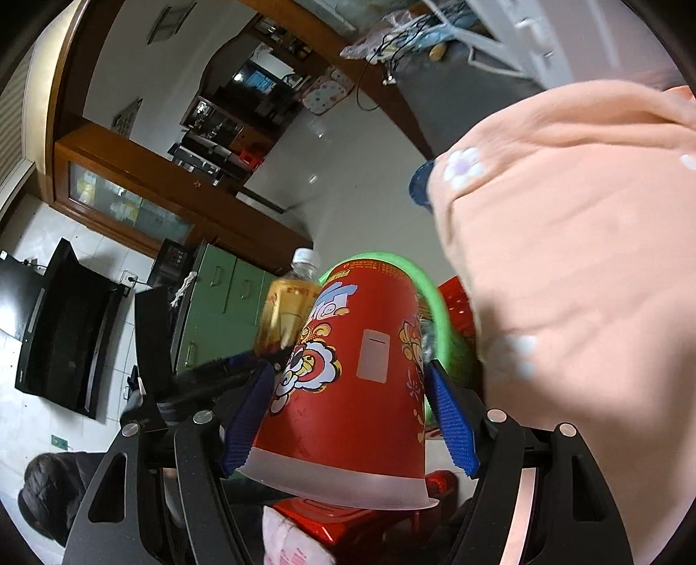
Of the bottle at (287,304) and the red stool at (348,526), the one sitting further away is the red stool.
From the upside-down red paper cup at (348,383) to the bottle at (287,304) it is 16.1 cm.
The straight-line distance between point (192,130) and the red stool at (348,526) is 590.2 cm.
The distance between the camera and the upside-down red paper cup at (348,383) comes out to 9.8 cm.
Relative to the camera, point (190,249) sits at a depth of 144.9 cm.
